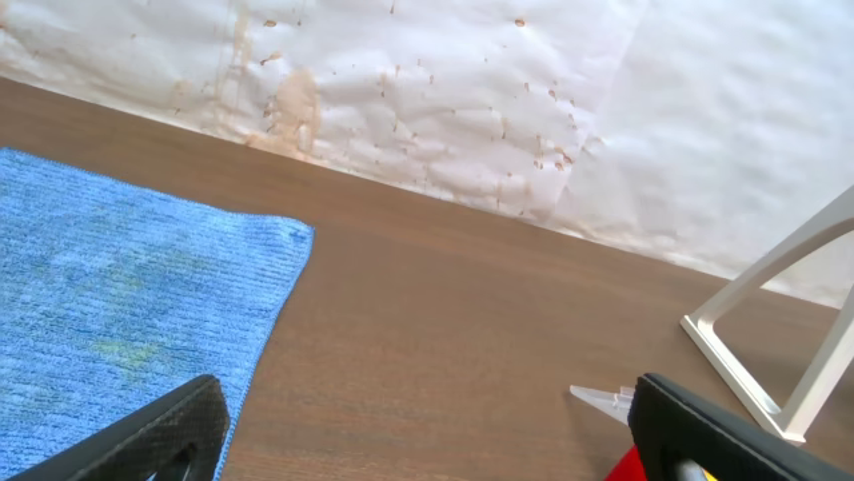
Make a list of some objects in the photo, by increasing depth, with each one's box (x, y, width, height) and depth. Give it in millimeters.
1. blue cloth: [0, 148, 314, 330], 306 mm
2. white plastic stand: [681, 188, 173, 256], 384 mm

